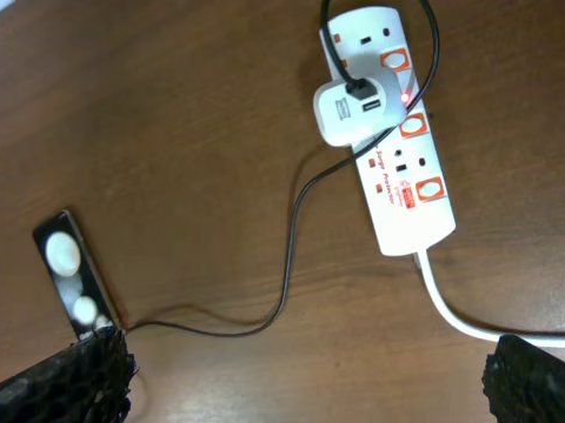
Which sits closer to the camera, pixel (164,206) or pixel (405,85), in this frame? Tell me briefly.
Should be pixel (405,85).
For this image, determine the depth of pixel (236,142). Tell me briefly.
39.2 cm from the camera.
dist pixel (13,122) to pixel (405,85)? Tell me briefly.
Estimated: 48.3 cm.
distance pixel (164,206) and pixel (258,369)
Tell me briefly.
Best guess: 20.6 cm.
